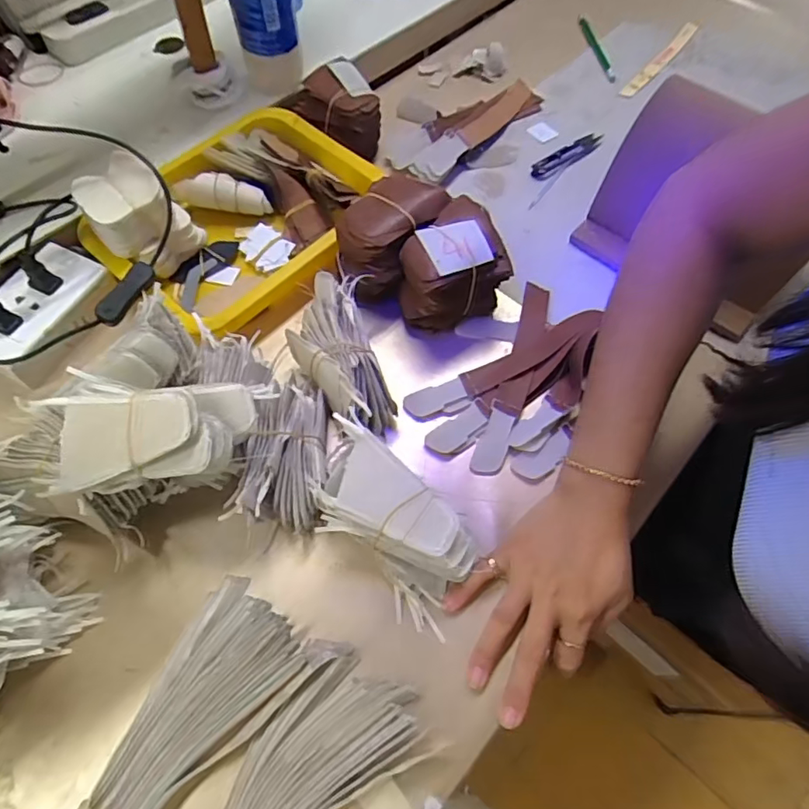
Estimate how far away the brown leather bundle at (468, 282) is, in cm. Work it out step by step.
Edges: (456, 196), (455, 328)
Physical span ≈ 11.8 cm
Apparent span = √((456 - 455)² + (328 - 196)²) = 132 px
Focal length ≈ 550 px
Distance from the camera = focal length × physical span / apparent span = 550 × 11.8 / 132 = 49.2 cm
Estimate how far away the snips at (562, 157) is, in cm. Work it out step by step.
Edges: (531, 176), (601, 135)
Physical span ≈ 9.1 cm
Apparent span = √((601 - 531)² + (176 - 135)²) = 81 px
Distance from the camera = focal length × physical span / apparent span = 550 × 9.1 / 81 = 61.8 cm
